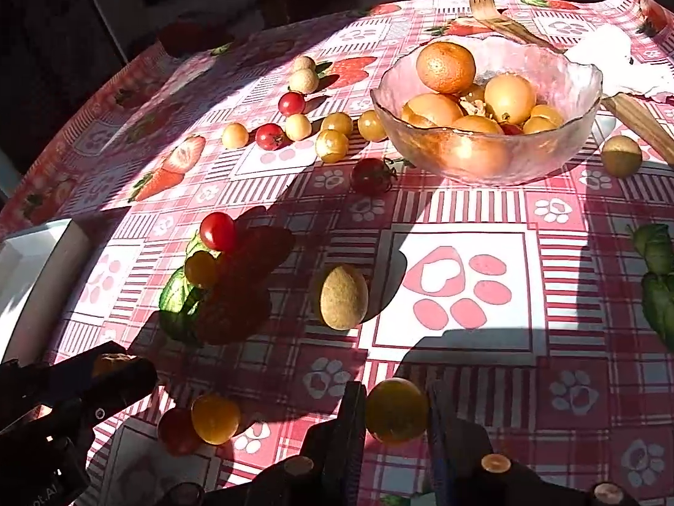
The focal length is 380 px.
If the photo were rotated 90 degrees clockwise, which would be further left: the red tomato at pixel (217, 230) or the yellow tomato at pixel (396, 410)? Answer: the yellow tomato
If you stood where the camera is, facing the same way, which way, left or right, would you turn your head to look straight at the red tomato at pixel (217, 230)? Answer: left
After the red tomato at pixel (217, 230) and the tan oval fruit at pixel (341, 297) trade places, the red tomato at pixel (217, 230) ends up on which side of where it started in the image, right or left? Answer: right
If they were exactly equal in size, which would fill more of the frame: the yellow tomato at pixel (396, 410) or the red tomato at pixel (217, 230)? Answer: the yellow tomato
